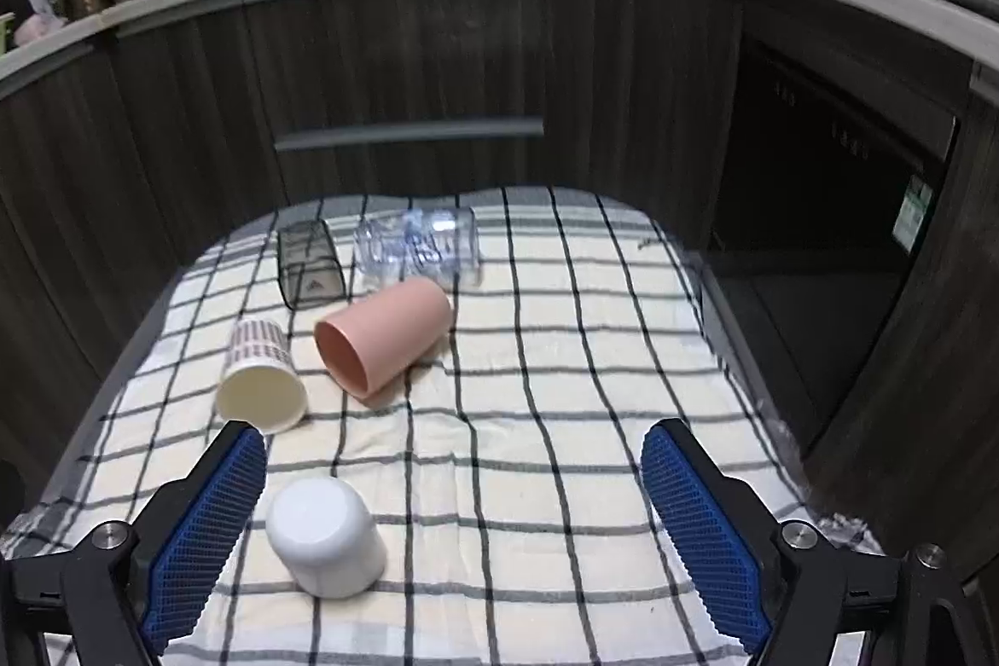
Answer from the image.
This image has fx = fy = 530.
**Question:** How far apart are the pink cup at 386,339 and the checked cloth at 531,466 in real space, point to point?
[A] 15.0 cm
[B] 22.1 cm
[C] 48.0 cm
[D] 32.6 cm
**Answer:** [A] 15.0 cm

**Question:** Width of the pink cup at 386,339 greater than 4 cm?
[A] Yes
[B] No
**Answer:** [A] Yes

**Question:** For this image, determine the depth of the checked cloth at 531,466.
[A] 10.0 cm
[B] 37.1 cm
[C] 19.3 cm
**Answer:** [B] 37.1 cm

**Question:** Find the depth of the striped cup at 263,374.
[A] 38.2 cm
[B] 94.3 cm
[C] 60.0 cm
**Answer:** [A] 38.2 cm

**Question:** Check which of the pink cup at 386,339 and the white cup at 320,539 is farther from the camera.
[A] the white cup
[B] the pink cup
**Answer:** [B] the pink cup

